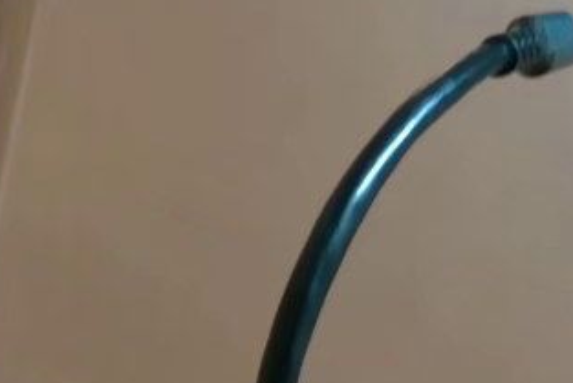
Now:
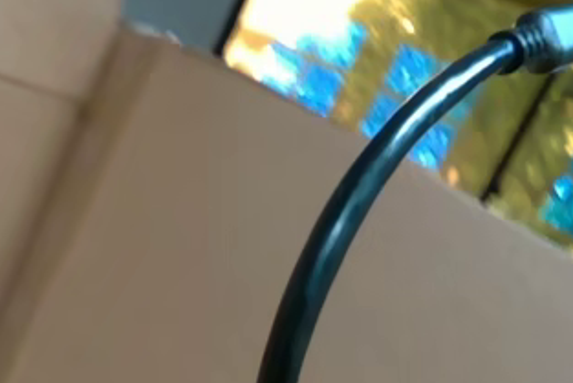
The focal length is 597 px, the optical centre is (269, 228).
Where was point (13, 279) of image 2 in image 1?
out of view
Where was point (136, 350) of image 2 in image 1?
[141, 96]
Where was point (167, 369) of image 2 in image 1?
[180, 113]
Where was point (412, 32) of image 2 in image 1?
out of view
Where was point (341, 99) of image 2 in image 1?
out of view
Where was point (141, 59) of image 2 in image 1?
out of view
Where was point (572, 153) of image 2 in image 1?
out of view
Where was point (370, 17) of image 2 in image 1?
out of view
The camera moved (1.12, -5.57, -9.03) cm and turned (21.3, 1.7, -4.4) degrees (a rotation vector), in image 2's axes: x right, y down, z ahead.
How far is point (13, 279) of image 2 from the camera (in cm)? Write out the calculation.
Same point in image 1: out of view, so can't triangulate
Depth by eye: about 70.3 cm
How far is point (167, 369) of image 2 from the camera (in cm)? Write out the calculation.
Same point in image 1: (180, 113)
Lens distortion: small
Corrected for the turn = (180, 113) rotated by (-21.3, -1.7, 4.4) degrees = (162, 330)
Disparity in y = 330 - 369 = -39 px
Pixels from centre = 330 - 228 = 102 px
Depth = (focal length * move down - pixels from centre * move ahead) / disparity = (597 * (-5.57) - 102 * (-9.03)) / (-39) = (-3325.29 - (-921.06)) / (-39) = -2404.23 / (-39) = 61.6 cm
